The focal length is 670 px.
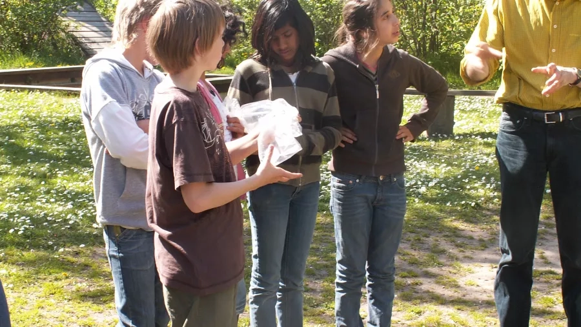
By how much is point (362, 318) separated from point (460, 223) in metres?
2.28

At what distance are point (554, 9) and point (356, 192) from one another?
1.27 meters

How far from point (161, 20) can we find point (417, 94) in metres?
9.83

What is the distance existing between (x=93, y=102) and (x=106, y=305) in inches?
83.3

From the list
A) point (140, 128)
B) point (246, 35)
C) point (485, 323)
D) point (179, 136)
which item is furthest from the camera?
point (485, 323)

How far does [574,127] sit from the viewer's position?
3.16m

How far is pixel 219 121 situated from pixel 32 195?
4.56m

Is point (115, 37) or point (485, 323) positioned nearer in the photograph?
point (115, 37)

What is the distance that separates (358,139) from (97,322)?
196cm

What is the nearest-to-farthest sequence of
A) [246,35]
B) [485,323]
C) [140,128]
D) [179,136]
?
[179,136] → [140,128] → [246,35] → [485,323]

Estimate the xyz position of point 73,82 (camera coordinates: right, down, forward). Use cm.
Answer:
(-434, -162, 1345)

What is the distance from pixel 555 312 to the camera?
13.3 ft

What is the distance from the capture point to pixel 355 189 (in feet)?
10.9

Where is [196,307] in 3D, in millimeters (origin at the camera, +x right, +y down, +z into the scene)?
(-322, 493, 2303)

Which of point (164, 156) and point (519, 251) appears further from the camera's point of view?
point (519, 251)

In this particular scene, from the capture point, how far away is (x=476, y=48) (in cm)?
331

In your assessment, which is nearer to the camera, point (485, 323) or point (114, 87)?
point (114, 87)

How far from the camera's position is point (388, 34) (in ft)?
10.7

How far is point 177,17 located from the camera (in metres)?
2.18

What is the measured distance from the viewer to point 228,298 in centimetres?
234

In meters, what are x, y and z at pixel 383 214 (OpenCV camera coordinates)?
(0.47, 0.25, 3.36)

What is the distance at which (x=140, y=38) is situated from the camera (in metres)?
2.66

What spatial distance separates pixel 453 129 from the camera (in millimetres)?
10391
